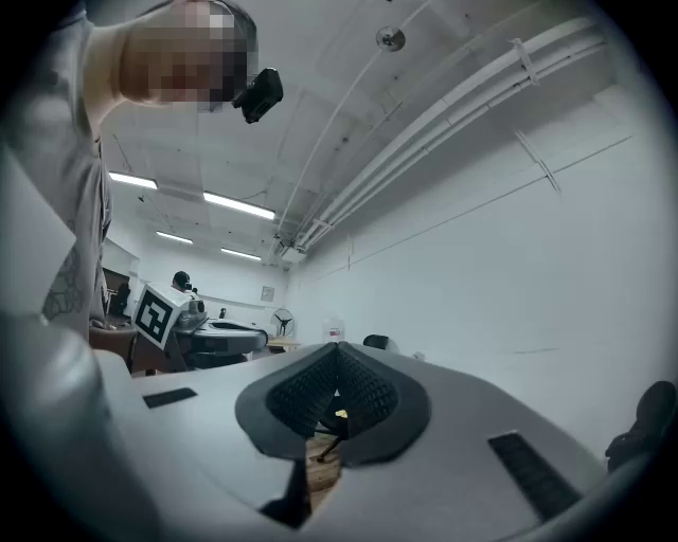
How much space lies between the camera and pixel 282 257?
4612 millimetres

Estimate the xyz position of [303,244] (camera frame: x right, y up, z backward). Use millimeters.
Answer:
(-794, 514, -3619)

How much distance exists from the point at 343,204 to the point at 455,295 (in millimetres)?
1745

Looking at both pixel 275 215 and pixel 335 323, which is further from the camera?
pixel 275 215

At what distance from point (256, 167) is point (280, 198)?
0.850 m

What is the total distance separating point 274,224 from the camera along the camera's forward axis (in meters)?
4.051

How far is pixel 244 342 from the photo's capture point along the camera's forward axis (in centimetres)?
18.9

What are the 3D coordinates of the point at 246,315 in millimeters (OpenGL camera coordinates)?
(-3443, -1873, -5399)

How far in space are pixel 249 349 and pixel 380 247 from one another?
1.968 metres

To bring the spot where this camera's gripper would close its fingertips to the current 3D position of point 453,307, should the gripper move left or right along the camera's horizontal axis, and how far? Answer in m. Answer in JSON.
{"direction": "right", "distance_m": 0.898}

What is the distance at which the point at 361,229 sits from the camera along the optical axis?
251.1 centimetres

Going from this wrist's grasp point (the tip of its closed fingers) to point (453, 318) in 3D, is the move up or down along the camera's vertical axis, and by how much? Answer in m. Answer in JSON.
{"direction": "down", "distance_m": 0.343}

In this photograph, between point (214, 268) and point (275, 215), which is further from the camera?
point (214, 268)

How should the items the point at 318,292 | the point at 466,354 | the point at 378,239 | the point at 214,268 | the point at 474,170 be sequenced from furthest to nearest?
the point at 214,268 > the point at 318,292 > the point at 378,239 > the point at 474,170 > the point at 466,354

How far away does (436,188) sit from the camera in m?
1.382

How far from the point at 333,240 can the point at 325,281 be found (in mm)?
885

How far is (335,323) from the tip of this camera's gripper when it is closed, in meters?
2.359

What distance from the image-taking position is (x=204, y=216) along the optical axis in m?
3.628

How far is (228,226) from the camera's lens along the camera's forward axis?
4112 millimetres

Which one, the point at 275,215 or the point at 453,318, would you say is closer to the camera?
the point at 453,318

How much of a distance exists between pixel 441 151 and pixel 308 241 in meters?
2.832

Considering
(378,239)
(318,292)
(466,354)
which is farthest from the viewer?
(318,292)

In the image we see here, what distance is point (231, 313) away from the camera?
5130mm

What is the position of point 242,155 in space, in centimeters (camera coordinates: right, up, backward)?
(-169.4, 196.9, -224.2)

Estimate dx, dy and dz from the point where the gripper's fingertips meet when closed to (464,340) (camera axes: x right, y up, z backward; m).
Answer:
(0.917, -0.481, -0.808)

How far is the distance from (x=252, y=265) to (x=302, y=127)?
17.375 feet

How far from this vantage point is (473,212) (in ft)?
3.381
